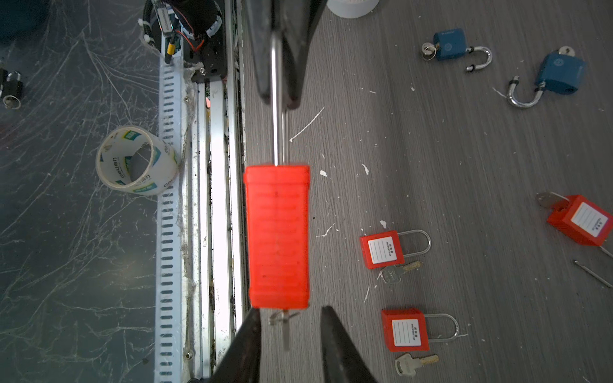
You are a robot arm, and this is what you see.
Going by the hand-eye camera, the hand must shift toward the blue padlock at <450, 47> up.
The TCP must translate sideways to align with the tape roll at <126, 138>, by 24 cm to the left.
The lateral offset of the key at <407, 364> from the gripper fingertips is 14 cm to the right.
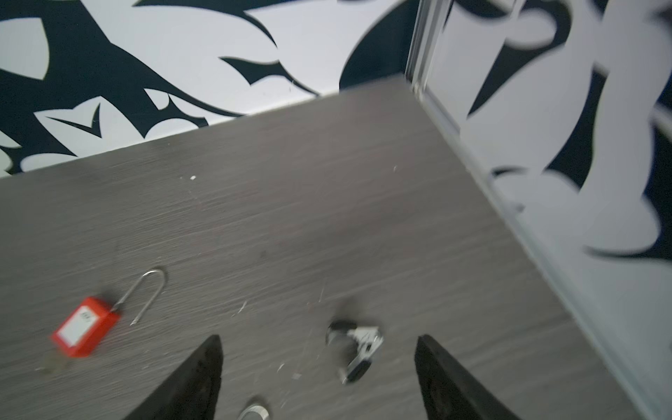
The TCP must translate sideways to align with the white label at <82, 320>, by 26 cm to the left.
